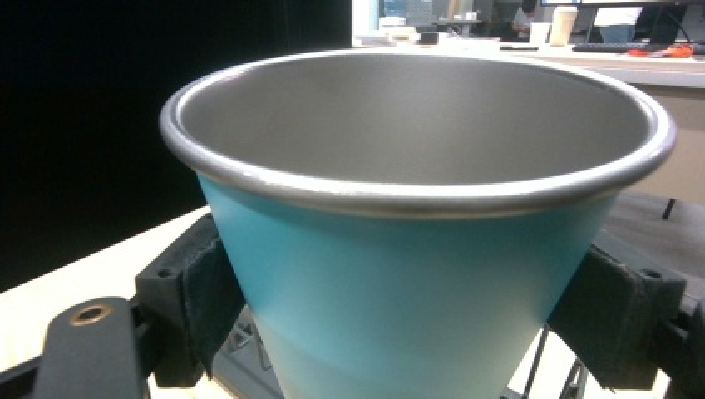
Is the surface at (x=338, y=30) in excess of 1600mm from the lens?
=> No.
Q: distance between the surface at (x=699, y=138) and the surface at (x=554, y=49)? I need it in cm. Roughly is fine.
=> Around 61cm.
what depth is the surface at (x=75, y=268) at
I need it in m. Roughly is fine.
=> Around 0.40m.
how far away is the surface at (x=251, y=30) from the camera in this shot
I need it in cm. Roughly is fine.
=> Around 96cm.
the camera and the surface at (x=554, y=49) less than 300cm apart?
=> Yes.
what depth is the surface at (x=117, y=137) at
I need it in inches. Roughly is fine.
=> Around 30in.
